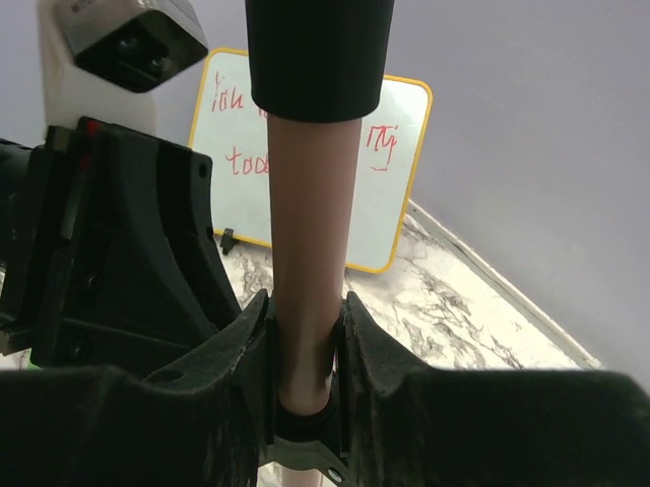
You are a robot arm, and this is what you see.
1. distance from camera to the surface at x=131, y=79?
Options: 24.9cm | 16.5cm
16.5cm
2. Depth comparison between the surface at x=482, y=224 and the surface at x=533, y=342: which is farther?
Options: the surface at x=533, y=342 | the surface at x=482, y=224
the surface at x=482, y=224
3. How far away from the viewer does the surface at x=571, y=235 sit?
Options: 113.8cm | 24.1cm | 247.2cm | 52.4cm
52.4cm
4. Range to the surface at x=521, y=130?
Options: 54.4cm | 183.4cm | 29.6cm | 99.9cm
54.4cm
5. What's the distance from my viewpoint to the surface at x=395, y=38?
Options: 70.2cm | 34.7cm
70.2cm
